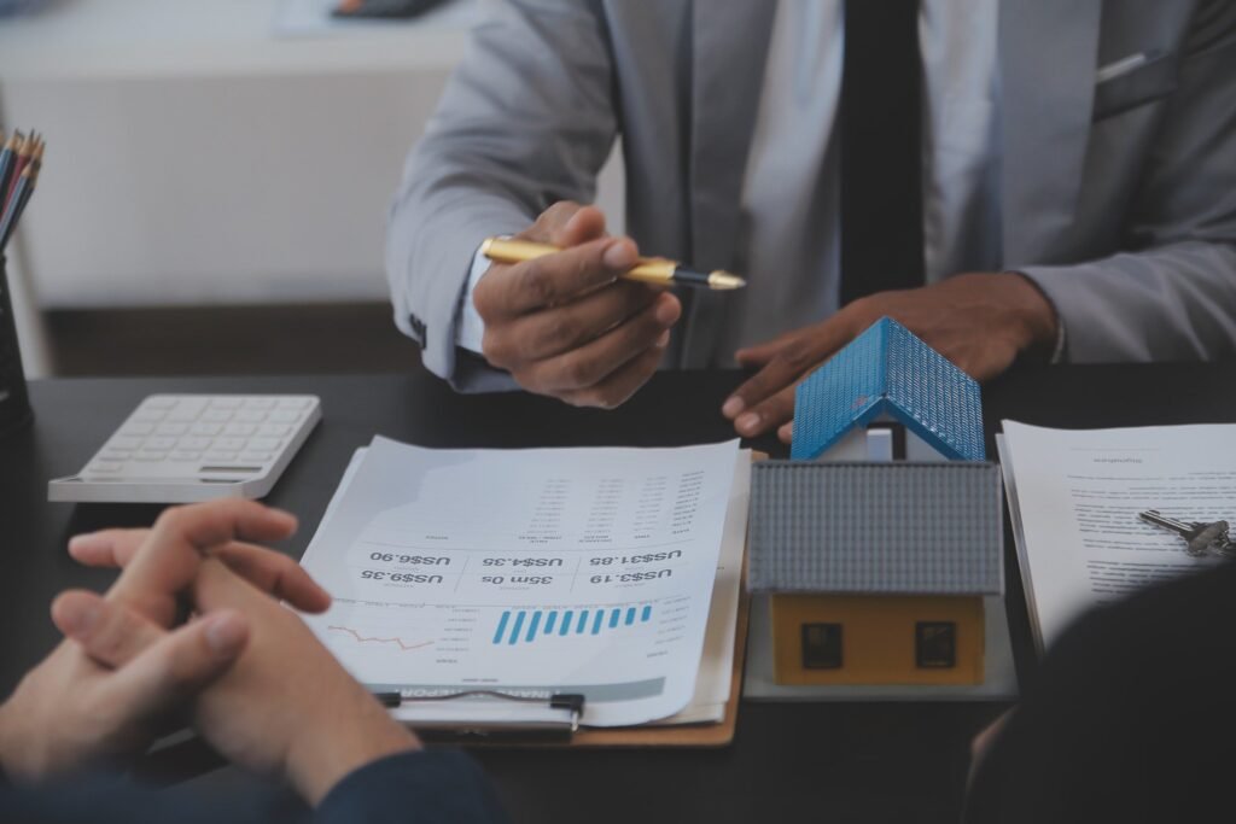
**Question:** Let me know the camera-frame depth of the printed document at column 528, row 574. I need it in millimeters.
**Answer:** 1040 millimetres

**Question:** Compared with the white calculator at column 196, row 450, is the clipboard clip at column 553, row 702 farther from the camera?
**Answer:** No

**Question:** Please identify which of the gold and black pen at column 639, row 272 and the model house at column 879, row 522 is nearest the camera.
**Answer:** The model house

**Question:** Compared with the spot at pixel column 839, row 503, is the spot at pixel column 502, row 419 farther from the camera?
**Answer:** Yes

